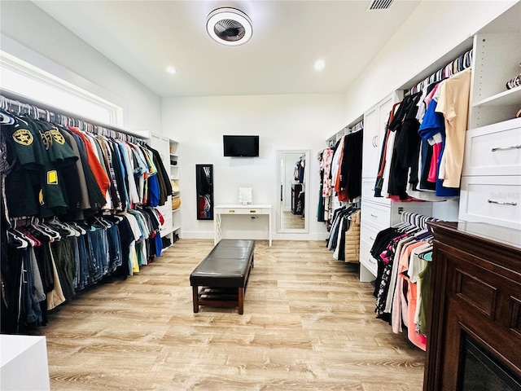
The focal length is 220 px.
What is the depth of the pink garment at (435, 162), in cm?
128.8
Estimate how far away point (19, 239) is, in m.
1.546
